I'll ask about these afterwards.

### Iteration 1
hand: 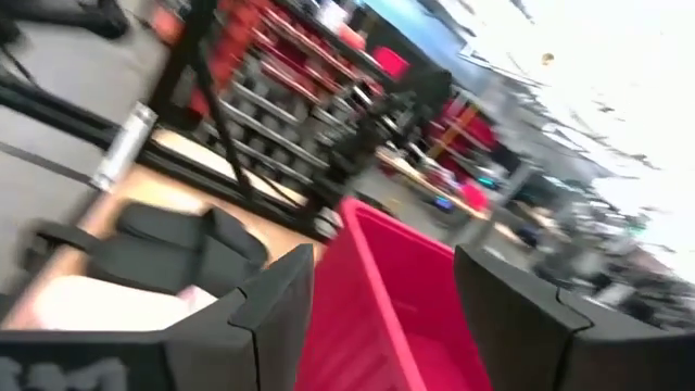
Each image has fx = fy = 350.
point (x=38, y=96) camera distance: 22.7 in

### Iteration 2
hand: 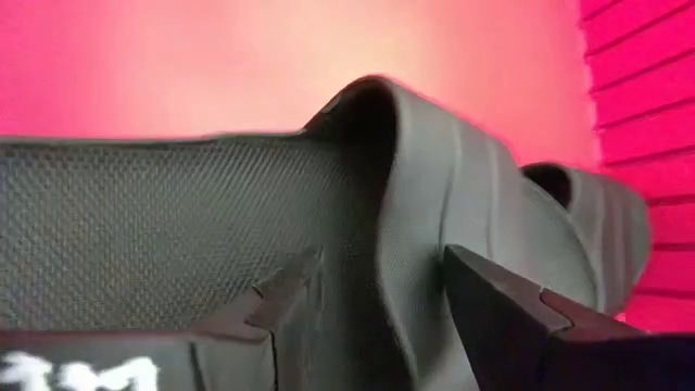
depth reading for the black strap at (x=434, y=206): 4.2 in

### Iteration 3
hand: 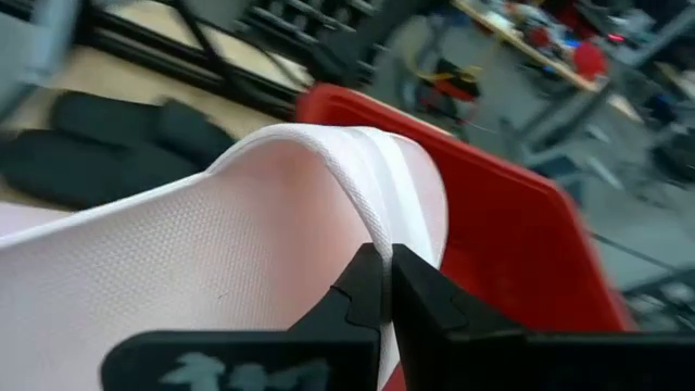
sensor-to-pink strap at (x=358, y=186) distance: 4.0 in

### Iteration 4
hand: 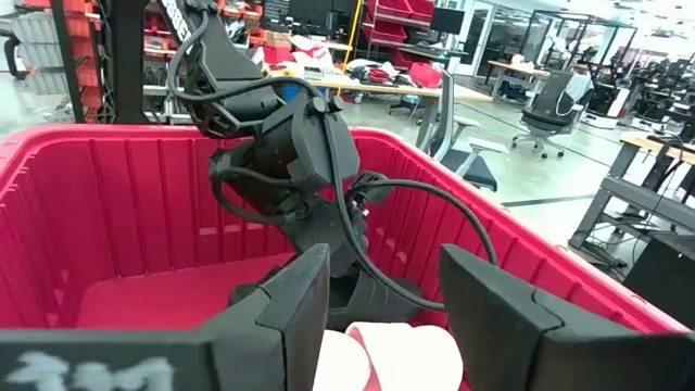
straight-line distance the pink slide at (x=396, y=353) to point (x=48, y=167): 15.2 in
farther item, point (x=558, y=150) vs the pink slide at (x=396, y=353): point (x=558, y=150)
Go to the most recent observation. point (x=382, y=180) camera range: 13.8 in
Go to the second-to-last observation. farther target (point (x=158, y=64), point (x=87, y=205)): point (x=158, y=64)
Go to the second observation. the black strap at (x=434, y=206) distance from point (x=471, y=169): 0.8 in
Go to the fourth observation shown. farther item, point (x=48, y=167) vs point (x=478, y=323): point (x=48, y=167)
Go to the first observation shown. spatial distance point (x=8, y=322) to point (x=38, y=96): 17.0 in
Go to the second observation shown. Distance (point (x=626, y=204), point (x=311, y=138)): 8.0 in
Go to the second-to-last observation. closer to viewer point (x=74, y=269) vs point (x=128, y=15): point (x=74, y=269)
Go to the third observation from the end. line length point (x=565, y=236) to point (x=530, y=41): 6.9 in
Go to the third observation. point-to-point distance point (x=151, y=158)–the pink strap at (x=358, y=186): 15.1 in
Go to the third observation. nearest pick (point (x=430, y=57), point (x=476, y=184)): point (x=476, y=184)
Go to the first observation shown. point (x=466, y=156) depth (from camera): 188.3 in
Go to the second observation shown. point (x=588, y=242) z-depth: 6.7 in
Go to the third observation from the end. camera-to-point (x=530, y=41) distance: 10.4 in
